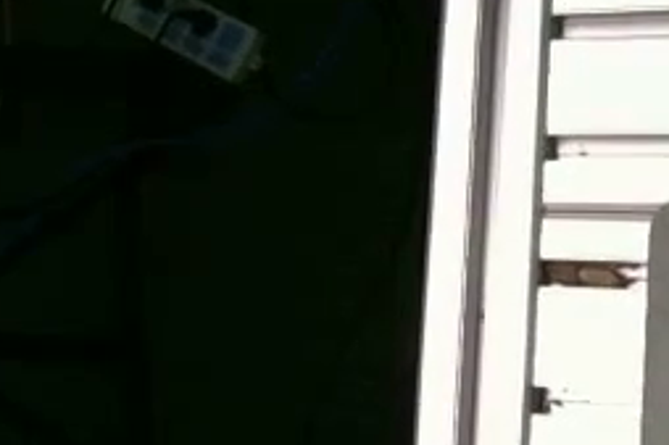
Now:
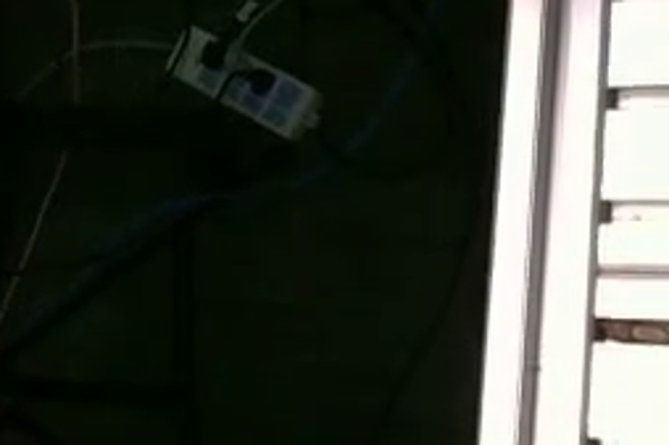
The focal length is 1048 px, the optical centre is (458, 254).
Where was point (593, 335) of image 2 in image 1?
[538, 279]
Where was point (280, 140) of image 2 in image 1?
[222, 83]
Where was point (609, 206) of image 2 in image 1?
[555, 142]
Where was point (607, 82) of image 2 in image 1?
[551, 10]
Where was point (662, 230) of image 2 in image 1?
[609, 166]
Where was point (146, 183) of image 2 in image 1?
[84, 129]
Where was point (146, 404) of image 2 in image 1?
[89, 356]
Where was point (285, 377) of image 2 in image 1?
[232, 327]
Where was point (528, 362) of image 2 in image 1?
[470, 308]
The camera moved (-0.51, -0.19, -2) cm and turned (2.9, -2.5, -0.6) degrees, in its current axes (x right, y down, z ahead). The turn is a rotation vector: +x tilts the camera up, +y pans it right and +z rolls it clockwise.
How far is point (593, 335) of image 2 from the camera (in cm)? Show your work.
In image 1: (538, 279)
Lens distortion: small
Corrected for the turn = (538, 279) rotated by (-2.9, 2.5, 0.6) degrees = (584, 333)
Disparity in x = 584 - 593 = -9 px, too small to triangulate
Depth by eye ≈ 34.5 cm
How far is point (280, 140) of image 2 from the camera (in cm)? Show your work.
In image 1: (222, 83)
Lens distortion: small
Corrected for the turn = (222, 83) rotated by (-2.9, 2.5, 0.6) degrees = (273, 136)
Disparity in x = 273 - 280 = -7 px, too small to triangulate
Depth by eye ≈ 134.3 cm
